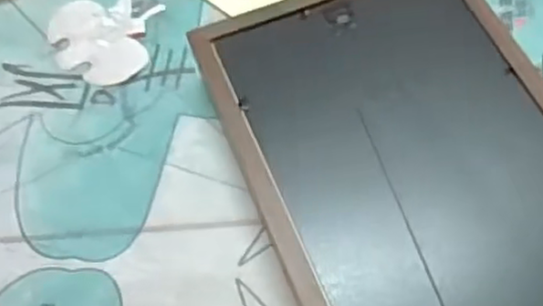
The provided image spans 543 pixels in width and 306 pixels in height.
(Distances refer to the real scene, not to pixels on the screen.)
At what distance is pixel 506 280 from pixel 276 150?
161 millimetres

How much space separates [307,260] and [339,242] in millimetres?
21

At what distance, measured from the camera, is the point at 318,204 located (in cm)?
39.0

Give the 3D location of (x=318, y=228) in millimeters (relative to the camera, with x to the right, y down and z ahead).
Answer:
(28, 44, 380)

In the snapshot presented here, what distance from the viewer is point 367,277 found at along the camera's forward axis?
0.359 m

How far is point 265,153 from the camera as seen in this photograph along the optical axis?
1.358 ft

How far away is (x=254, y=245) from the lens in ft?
1.400

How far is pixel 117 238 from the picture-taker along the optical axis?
0.440m

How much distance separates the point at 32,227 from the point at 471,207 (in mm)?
288

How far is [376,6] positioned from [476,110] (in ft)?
0.359

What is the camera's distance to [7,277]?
438 mm

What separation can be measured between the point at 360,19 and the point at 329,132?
0.095 meters

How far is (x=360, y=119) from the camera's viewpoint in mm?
421

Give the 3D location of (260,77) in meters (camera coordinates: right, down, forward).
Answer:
(-0.006, -0.050, 0.446)

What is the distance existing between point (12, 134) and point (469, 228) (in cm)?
33.5

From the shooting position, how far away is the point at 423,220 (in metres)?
0.375

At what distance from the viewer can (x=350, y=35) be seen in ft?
1.501

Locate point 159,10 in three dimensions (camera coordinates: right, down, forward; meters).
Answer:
(-0.087, -0.113, 0.553)
